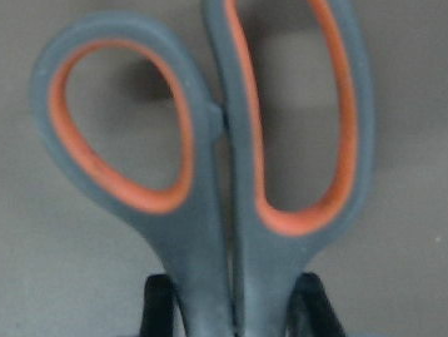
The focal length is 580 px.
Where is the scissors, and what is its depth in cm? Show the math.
Location: (234, 326)
Opposite edges: (136, 230), (369, 76)
Span in the image = sqrt((369 - 136)^2 + (230 - 76)^2) = 279 px
Real span ≈ 7.1 cm
Distance = focal length * real span / span in the image = 580 * 7.1 / 279 = 14.8 cm
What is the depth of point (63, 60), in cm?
13.7
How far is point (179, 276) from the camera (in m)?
0.137
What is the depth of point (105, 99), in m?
0.162
